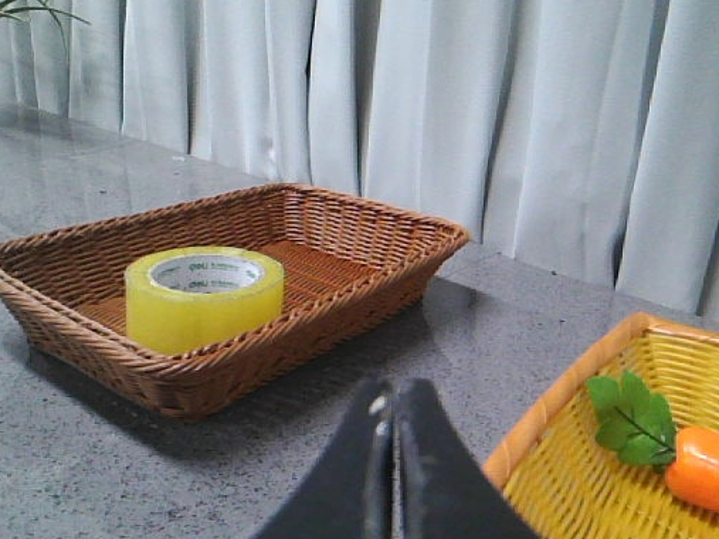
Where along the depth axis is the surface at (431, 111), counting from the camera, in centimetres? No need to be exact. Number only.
76
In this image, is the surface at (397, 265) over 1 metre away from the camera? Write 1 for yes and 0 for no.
0
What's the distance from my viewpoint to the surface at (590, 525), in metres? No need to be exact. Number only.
0.35
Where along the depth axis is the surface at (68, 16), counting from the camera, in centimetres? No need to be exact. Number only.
122
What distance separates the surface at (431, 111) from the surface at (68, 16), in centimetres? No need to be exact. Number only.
78
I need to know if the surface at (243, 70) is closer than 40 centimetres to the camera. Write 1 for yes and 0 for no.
0
